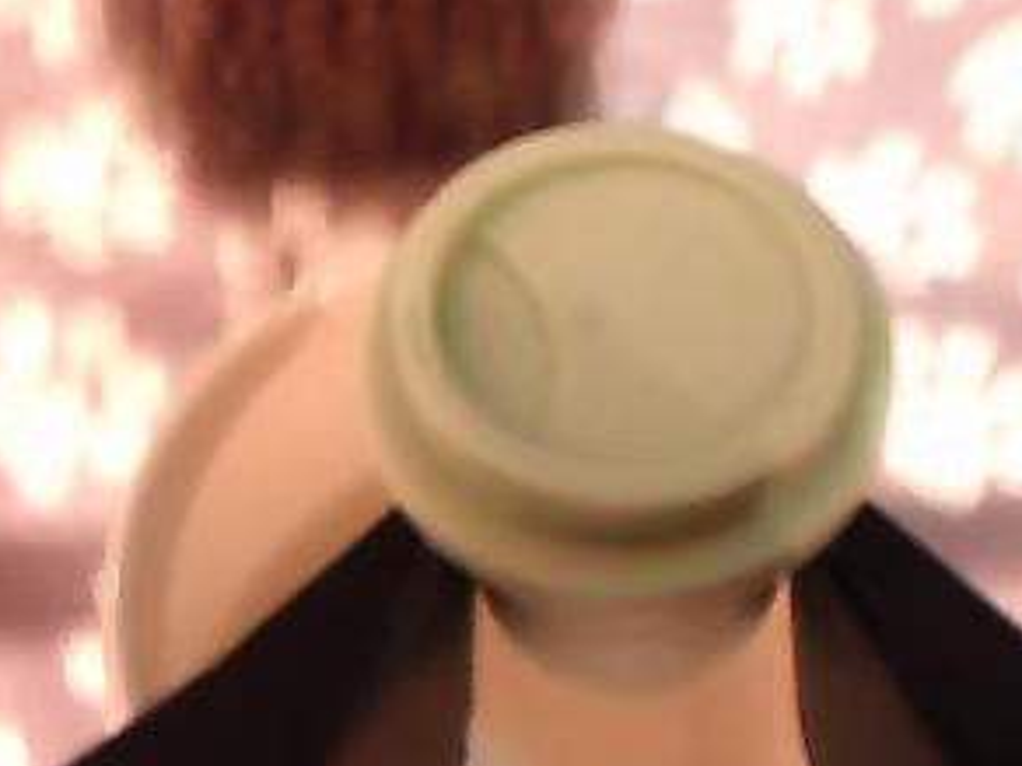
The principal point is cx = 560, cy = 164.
### Roughly where is the round pale green lid relative to the camera, in m? Use x right, y down, z forward for the axes and give x, y, z.
[0.005, 0.012, 0.100]

### In the camera's frame, with x right, y down, z forward, what is the (x, y, z) position of the open pale yellow coffee cup in m?
[-0.039, 0.042, 0.186]

